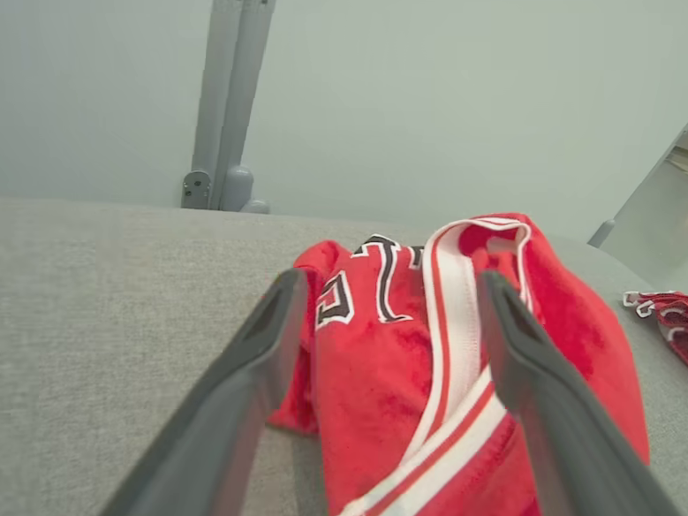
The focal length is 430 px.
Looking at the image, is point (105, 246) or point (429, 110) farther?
point (429, 110)

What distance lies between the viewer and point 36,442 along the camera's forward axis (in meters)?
0.17

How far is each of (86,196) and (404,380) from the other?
58.4cm

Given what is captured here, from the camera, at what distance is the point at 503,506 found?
4.74 inches

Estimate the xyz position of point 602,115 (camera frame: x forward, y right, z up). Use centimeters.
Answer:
(83.1, 52.5, 29.0)

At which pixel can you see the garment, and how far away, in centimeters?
[432,380], 16.4 centimeters

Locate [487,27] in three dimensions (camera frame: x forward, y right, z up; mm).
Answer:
(639, 218, 351)

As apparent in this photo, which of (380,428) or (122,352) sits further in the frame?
(122,352)

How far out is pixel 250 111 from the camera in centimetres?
61.4

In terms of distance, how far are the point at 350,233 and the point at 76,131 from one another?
0.39 m

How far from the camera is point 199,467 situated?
6.4cm

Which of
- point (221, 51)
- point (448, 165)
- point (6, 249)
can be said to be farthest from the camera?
point (448, 165)

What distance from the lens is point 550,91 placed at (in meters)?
0.75

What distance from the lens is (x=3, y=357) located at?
196 millimetres

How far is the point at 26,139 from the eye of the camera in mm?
532

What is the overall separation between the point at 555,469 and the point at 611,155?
1063mm

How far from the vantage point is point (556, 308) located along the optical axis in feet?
0.62

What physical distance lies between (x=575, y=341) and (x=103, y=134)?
583 millimetres
